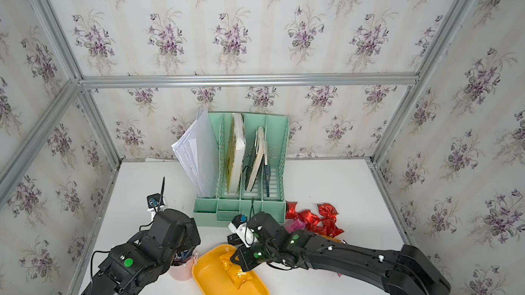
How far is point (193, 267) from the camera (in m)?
0.843
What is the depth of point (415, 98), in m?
1.015
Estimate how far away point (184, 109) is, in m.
1.077
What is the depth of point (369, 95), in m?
1.057
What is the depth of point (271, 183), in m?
1.159
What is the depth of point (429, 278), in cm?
46.4
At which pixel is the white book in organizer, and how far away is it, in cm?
(237, 141), 90.9 cm
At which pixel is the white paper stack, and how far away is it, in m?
(197, 148), 0.920 m
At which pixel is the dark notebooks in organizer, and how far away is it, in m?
(258, 158), 0.977 m
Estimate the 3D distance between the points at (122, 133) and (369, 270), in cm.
105.3
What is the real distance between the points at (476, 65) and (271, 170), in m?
0.729
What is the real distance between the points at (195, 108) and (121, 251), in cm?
72.7
